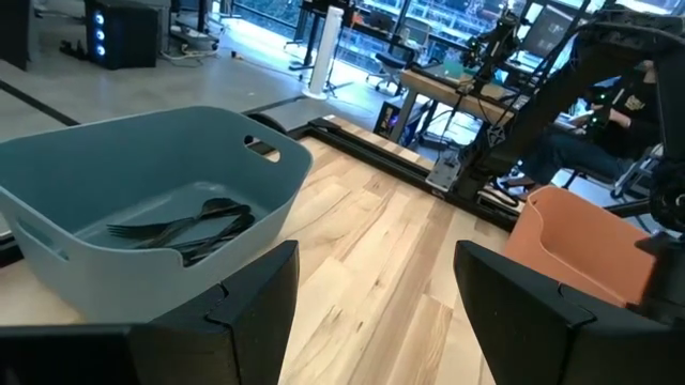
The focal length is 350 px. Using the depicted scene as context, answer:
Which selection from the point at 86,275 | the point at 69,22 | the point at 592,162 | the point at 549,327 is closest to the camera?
the point at 549,327

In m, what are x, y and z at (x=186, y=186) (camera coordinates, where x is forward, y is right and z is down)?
(0.480, -0.222, -0.013)

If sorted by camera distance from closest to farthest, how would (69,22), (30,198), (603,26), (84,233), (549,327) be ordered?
1. (549,327)
2. (30,198)
3. (84,233)
4. (603,26)
5. (69,22)

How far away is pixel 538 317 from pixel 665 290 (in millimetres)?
351

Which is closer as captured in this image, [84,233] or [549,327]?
[549,327]

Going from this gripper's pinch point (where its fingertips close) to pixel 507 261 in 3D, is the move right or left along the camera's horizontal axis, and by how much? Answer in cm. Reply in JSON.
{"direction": "right", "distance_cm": 3.1}

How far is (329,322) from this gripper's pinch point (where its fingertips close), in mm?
291

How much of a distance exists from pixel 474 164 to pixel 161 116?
1.765ft

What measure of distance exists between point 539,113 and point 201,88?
2967mm

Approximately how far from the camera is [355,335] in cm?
37.0

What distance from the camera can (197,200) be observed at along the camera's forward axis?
0.472m

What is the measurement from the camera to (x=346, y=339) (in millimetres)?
363

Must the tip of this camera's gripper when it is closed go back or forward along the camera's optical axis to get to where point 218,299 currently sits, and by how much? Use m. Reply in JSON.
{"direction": "back", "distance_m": 0.043}

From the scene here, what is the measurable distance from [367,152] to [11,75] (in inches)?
105.48

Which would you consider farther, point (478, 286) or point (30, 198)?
point (30, 198)

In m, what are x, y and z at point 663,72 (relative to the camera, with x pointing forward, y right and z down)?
(0.364, 0.336, -0.131)

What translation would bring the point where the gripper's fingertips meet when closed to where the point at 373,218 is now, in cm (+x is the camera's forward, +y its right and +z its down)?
(46.3, 3.4, 1.9)

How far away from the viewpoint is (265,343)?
0.075 metres

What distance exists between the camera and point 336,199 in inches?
23.26

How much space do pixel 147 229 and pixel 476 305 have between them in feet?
1.320

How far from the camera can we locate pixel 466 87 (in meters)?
1.989

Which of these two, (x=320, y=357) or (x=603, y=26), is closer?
(x=320, y=357)

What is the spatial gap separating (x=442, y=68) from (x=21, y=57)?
2813 mm

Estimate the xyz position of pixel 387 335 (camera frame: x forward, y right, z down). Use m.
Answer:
(0.383, 0.046, 0.155)

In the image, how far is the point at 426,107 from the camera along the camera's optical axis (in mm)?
2729

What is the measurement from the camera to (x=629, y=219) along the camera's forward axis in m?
0.617

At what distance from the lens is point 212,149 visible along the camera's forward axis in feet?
1.577
